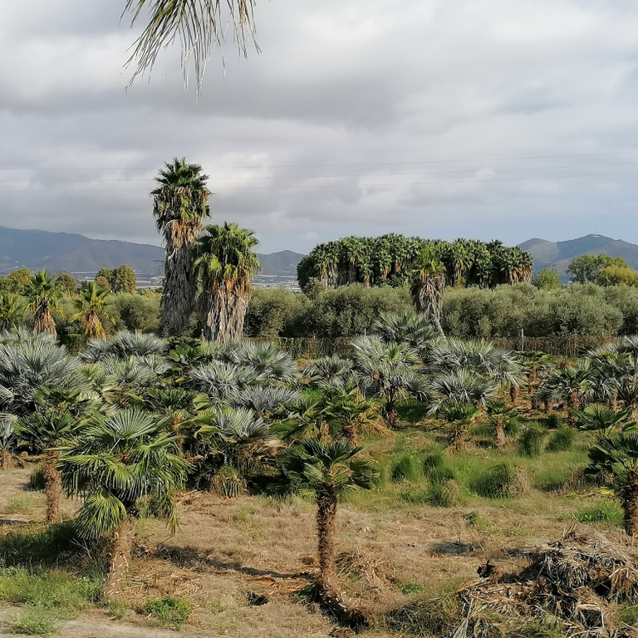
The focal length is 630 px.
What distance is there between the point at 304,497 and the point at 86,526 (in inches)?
270

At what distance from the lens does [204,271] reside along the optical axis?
1200 inches

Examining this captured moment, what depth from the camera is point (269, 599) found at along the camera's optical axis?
8.74 meters

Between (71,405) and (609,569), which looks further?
(71,405)

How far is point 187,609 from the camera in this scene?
27.0 feet

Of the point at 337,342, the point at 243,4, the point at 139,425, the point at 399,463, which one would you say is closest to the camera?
the point at 243,4

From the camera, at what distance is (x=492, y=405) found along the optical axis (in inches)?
747

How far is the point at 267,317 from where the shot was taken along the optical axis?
43438 mm

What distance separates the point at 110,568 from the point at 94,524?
0.84 metres

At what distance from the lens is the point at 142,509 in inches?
375

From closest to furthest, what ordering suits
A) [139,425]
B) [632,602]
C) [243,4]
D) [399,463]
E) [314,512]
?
[243,4] < [632,602] < [139,425] < [314,512] < [399,463]

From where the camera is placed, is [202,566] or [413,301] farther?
[413,301]

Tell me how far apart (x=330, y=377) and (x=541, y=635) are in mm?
17355

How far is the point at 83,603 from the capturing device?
27.4ft

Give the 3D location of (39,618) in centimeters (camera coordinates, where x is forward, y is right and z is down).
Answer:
(764, -339, 363)

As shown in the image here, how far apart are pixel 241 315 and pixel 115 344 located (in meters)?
7.76

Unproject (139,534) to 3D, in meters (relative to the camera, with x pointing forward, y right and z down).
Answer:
(11.59, -3.31, 3.97)

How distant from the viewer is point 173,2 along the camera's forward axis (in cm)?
251

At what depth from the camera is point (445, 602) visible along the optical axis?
772 centimetres

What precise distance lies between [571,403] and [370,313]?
69.6 feet

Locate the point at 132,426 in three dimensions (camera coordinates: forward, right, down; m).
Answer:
(9.30, -2.76, 1.59)

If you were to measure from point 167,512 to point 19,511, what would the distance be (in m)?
5.48

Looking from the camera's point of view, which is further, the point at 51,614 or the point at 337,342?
the point at 337,342
